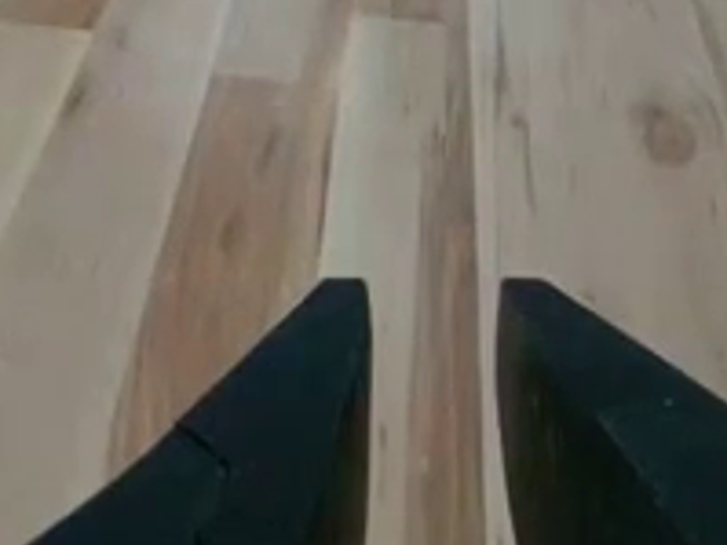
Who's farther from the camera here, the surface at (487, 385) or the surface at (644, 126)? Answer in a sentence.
The surface at (644, 126) is deeper.
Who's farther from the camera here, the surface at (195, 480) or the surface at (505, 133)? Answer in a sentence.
The surface at (505, 133) is deeper.
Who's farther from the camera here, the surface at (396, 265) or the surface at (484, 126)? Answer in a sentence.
The surface at (484, 126) is deeper.
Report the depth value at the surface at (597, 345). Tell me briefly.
Approximately 3.6 in.
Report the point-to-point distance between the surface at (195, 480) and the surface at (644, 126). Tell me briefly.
Around 13.7 in, point to point.
